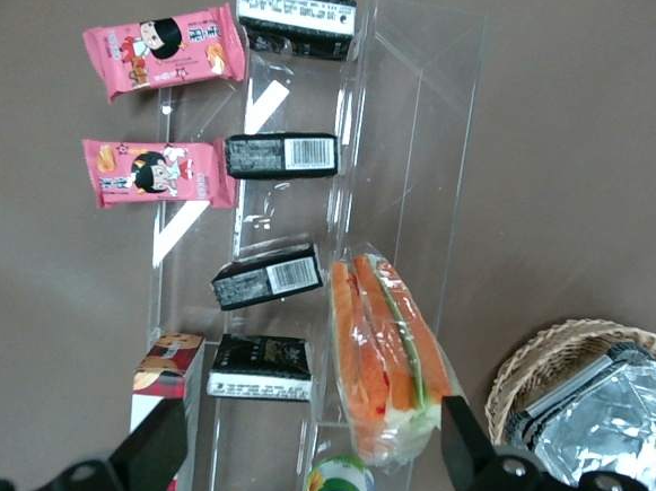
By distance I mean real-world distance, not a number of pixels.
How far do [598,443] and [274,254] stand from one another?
39.1 cm

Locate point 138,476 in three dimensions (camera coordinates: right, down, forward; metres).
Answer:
(-0.047, 0.058, 0.108)

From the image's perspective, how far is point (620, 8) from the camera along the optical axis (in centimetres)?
41.1

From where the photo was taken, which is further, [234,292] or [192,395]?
[192,395]

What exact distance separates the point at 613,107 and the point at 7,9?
1.898 feet

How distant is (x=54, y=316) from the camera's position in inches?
17.54

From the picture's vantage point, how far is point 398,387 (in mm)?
205

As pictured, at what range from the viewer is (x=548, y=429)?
40.6cm

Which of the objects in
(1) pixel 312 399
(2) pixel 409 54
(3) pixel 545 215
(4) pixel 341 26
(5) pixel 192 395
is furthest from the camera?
(3) pixel 545 215

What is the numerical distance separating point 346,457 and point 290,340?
0.10 meters

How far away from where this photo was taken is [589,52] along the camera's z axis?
417 millimetres

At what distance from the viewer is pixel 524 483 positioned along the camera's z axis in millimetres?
87

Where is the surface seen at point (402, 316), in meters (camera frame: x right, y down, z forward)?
(0.041, 0.039, 0.236)

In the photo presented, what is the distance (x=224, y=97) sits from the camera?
0.41 metres

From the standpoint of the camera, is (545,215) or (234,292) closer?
(234,292)

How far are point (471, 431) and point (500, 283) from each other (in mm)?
373

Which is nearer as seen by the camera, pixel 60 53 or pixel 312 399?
pixel 312 399

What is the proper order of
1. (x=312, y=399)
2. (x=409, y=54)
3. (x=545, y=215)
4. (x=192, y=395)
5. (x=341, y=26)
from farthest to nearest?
(x=545, y=215)
(x=409, y=54)
(x=192, y=395)
(x=312, y=399)
(x=341, y=26)

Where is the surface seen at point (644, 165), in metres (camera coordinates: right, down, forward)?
(0.329, -0.084, 0.437)

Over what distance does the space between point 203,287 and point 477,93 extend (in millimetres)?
333

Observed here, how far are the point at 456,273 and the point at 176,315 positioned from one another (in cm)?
29.2

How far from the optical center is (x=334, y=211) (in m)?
0.43

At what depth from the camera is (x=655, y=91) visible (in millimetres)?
425
